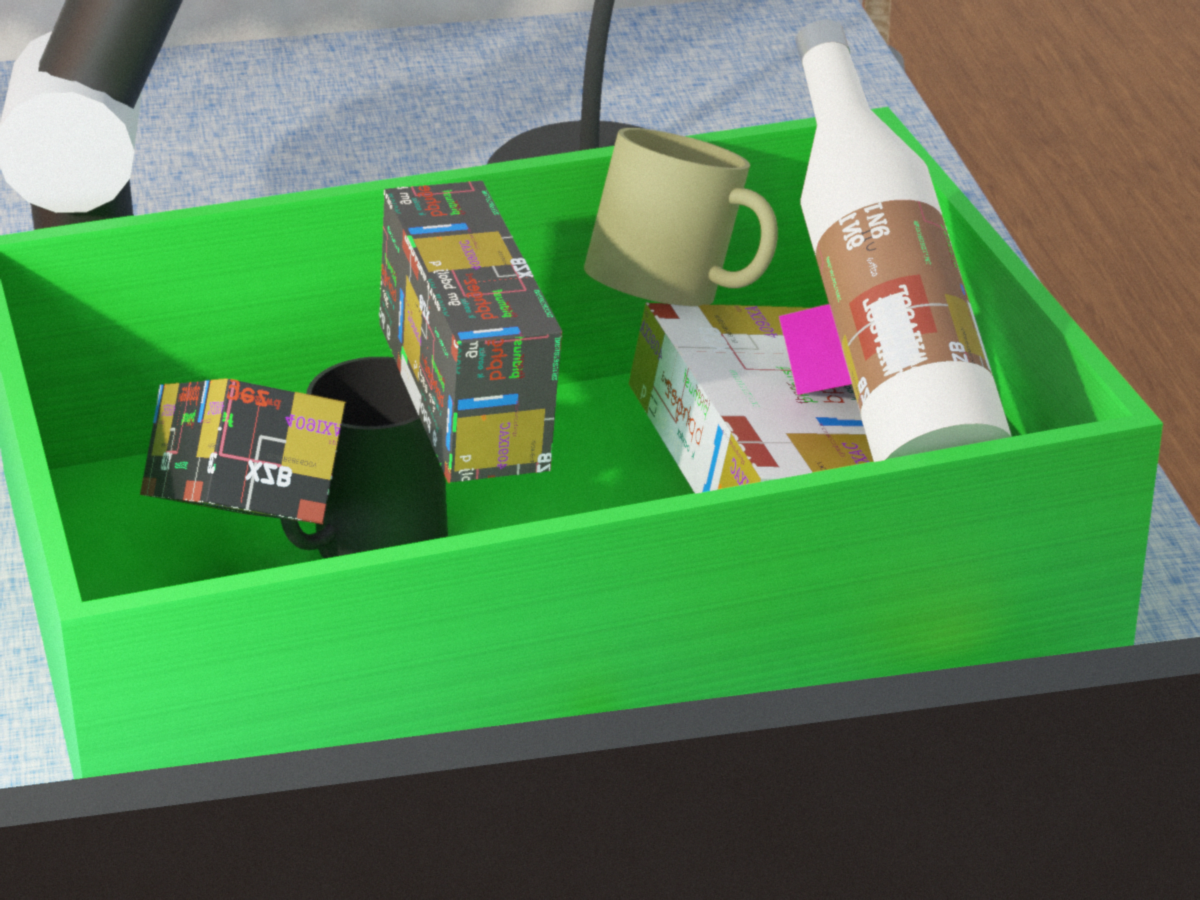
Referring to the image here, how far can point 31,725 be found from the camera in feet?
5.15

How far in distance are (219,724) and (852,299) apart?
423 mm

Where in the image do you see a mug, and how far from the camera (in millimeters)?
(376, 466), 1637 millimeters

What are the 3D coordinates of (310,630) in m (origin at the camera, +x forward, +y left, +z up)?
(1.420, 0.148, -0.092)

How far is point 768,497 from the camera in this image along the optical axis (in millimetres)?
1463

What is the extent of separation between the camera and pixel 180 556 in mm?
1701

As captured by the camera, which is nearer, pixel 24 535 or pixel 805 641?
pixel 805 641

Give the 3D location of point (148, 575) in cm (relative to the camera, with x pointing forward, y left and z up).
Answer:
(168.4, 27.4, -7.6)

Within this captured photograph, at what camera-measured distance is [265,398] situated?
150.8 cm

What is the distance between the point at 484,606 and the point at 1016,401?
40.4 cm

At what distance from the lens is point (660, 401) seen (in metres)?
1.69

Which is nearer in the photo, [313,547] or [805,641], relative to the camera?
[805,641]

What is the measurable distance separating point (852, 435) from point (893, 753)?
64.6cm

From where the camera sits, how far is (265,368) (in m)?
1.79

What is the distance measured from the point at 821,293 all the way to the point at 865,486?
1.398ft

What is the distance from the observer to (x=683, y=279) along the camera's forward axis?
5.622 ft

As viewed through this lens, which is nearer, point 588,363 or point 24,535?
point 24,535

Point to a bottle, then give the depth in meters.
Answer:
(890, 271), 1.546 meters

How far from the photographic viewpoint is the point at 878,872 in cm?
101.0
